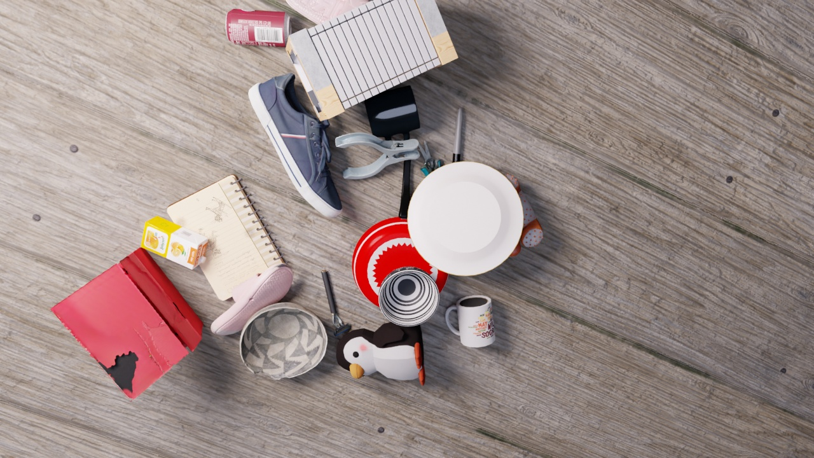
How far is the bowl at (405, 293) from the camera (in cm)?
117.6
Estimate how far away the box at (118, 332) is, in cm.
107.6
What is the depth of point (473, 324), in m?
1.224
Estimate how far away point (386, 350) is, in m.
1.172
